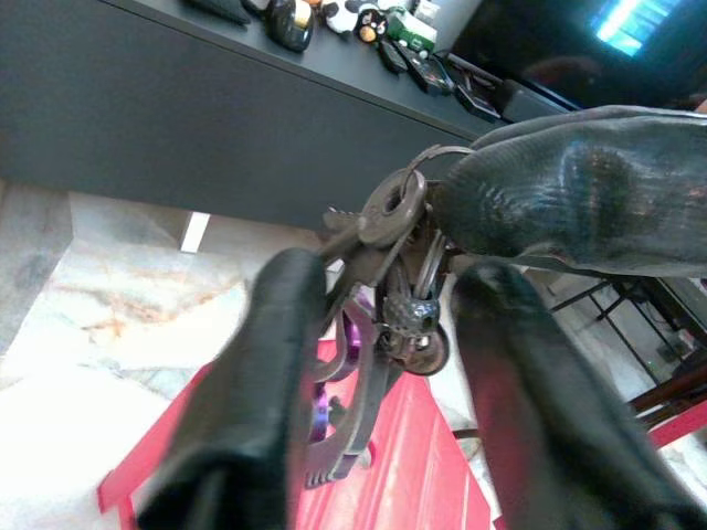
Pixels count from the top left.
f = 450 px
### What distance separates the point at (418, 324) from the camera?
[A] 0.04 meters
[B] 0.10 meters
[C] 0.03 meters
[D] 0.06 meters
B

### how far away is the point at (530, 228) from the camera in this shot
[A] 0.12 meters
[B] 0.07 meters
[C] 0.05 meters
B

### Not the pixel distance, the real one: how far is the point at (412, 359) from the point at (346, 432)? Measure in metres. A rough figure will do.
0.03 meters

